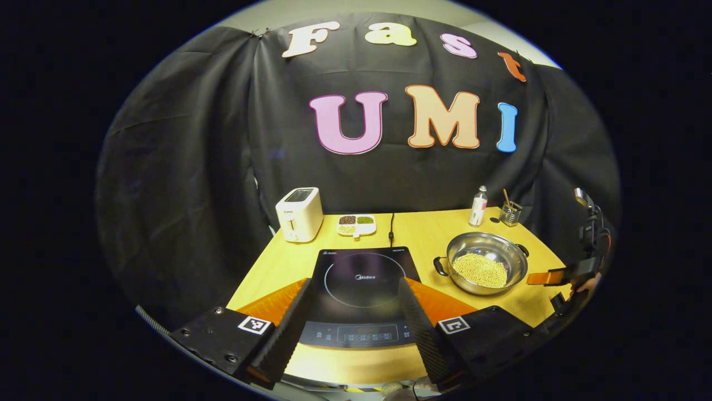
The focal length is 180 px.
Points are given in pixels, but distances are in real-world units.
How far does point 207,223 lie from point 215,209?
0.069 m

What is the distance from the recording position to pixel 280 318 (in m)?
0.076

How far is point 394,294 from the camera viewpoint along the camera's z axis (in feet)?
1.092

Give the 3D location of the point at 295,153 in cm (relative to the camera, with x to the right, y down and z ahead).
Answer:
(-26.3, -24.5, 70.7)

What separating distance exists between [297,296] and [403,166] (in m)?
0.699

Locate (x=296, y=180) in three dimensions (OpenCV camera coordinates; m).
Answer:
(-0.266, -0.116, 0.758)

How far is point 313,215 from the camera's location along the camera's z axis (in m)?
0.633

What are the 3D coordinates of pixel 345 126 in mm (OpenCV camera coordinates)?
(-45, -351, 656)

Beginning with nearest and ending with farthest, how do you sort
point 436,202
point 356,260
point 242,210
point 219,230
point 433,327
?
point 433,327 → point 356,260 → point 219,230 → point 242,210 → point 436,202

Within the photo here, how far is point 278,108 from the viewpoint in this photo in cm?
62.2

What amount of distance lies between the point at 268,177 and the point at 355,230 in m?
0.480

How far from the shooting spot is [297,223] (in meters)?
0.560

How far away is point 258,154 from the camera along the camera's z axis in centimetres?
69.9

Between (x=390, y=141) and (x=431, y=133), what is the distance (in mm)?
185

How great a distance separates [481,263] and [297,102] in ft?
3.113

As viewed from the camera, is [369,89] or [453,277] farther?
[369,89]

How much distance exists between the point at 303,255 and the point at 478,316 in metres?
0.545

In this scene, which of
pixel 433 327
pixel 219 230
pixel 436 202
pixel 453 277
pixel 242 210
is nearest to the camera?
pixel 433 327

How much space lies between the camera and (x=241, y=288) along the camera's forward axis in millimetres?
369

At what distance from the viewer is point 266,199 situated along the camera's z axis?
0.782 m

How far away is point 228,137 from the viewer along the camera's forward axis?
0.545 metres

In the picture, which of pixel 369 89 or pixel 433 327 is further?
pixel 369 89
